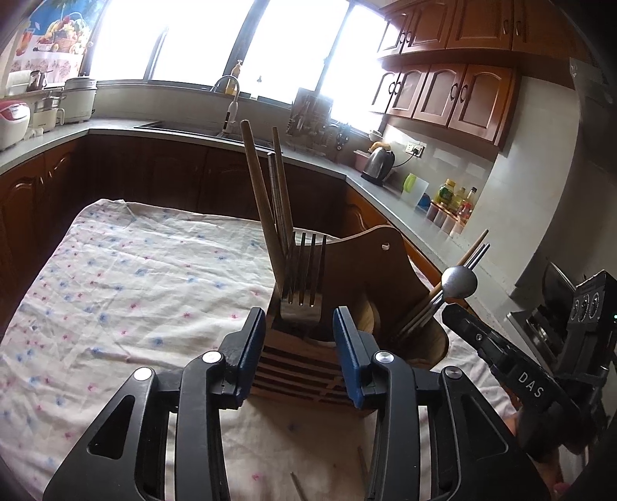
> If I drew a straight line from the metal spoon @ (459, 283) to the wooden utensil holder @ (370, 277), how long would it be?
8.2 centimetres
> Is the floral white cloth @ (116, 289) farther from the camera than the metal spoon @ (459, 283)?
Yes
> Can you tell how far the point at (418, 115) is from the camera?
103.6 centimetres
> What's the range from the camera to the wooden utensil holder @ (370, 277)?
19.1 centimetres
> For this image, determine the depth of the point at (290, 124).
133.4 centimetres
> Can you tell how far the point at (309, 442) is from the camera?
17.6 centimetres
